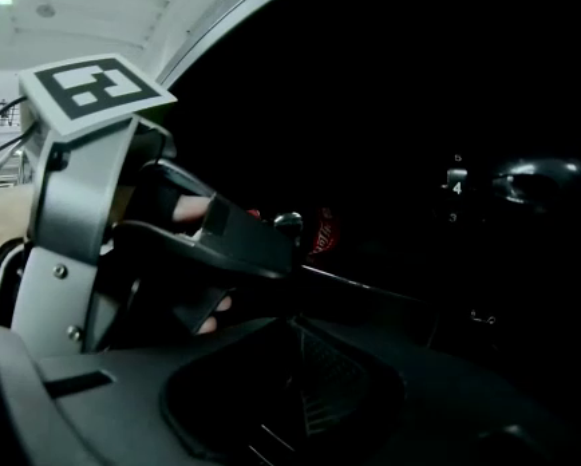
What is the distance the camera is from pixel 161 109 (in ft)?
0.276

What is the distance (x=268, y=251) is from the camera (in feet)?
0.370

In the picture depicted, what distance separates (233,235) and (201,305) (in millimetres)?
63

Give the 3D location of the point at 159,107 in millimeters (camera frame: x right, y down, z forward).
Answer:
(-67, -63, 83)

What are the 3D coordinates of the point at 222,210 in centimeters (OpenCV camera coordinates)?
(-3.3, -1.1, 9.6)

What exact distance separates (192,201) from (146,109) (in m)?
0.051

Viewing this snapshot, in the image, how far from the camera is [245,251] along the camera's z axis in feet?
0.332

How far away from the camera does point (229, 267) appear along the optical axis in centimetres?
9.9

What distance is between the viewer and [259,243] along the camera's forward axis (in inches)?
4.27

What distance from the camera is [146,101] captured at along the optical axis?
7.6 centimetres

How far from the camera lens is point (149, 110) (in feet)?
0.253

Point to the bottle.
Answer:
[323,230]

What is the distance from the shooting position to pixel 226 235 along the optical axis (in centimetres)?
9.5
